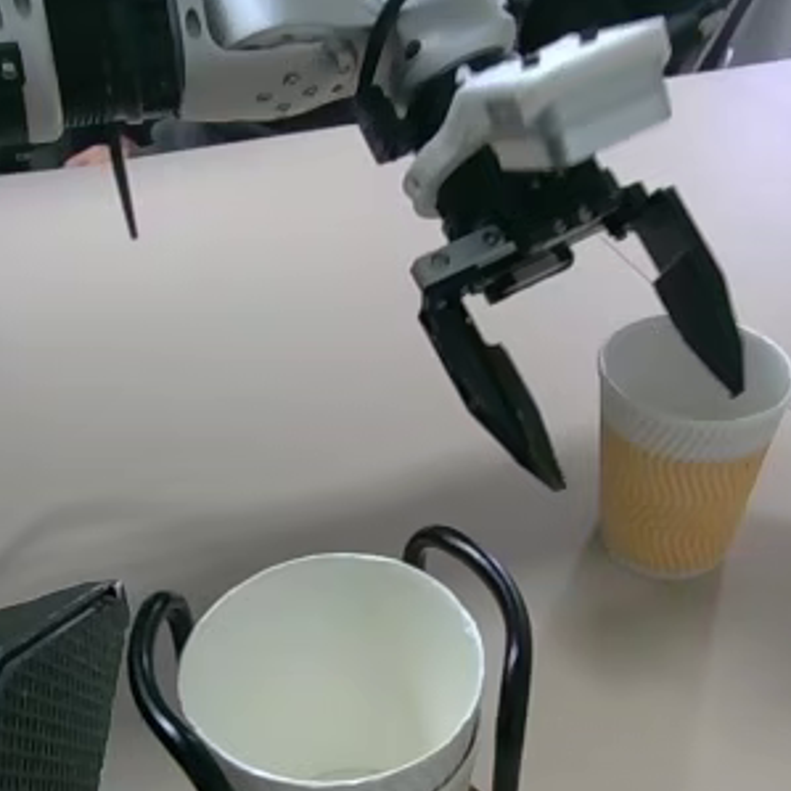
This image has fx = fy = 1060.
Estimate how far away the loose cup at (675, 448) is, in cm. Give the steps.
True span: about 5.9 cm
Endpoints: (599, 436), (763, 462)
Span in pixels = sqrt((763 - 599)^2 + (462 - 436)^2) = 166 px
Depth = focal length * true span / span in pixels = 1060 * 5.9 / 166 = 37.7 cm
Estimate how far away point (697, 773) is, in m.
0.34
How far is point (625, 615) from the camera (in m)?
0.39
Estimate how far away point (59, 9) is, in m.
0.32
